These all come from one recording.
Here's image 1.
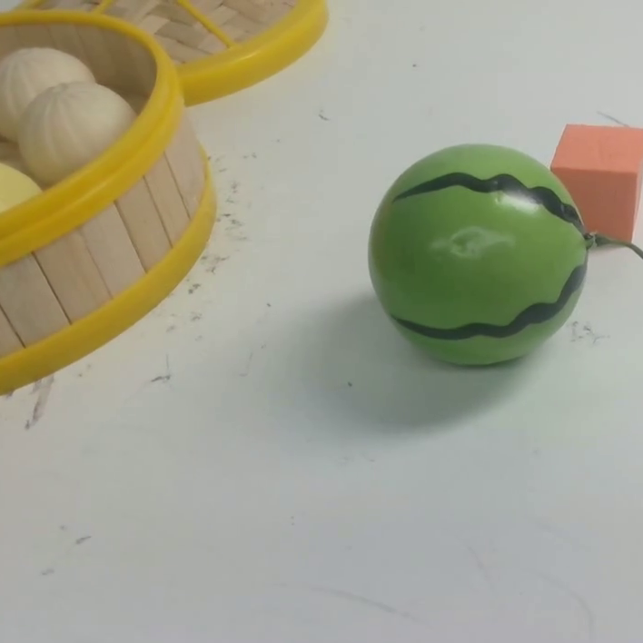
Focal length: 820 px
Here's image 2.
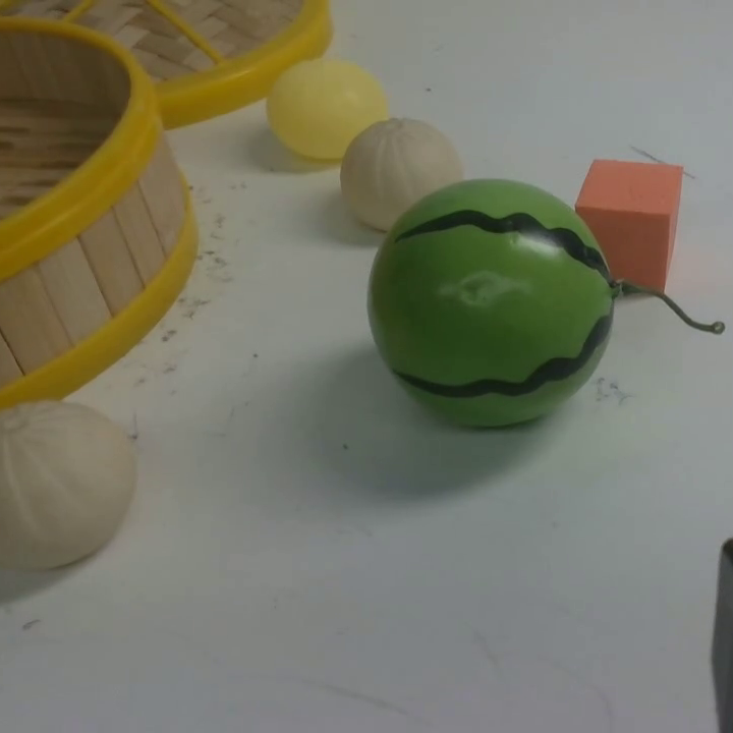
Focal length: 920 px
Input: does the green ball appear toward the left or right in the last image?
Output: right
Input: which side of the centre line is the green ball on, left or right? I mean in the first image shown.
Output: right
